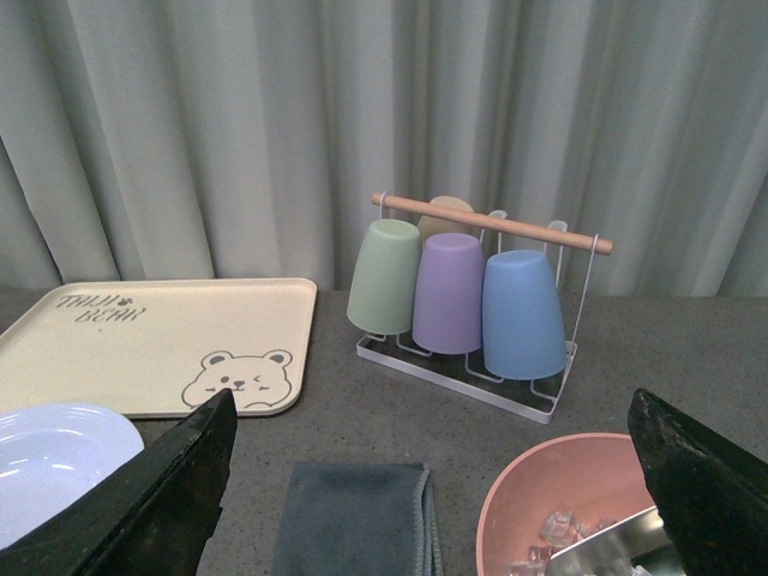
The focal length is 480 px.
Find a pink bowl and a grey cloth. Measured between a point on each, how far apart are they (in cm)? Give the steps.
Pink bowl: pixel (588, 474), depth ≈ 33.9 cm
Grey cloth: pixel (355, 519), depth ≈ 37.8 cm
Offset in the image plane ≈ 17.6 cm
Depth offset = 37.8 − 33.9 = 3.9 cm
Straight-line distance = √(offset in the image plane² + depth offset²) = √(17.6² + 3.9²) = 18.0 cm
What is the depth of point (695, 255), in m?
0.696
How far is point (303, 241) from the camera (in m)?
0.687
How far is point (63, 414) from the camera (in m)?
0.445
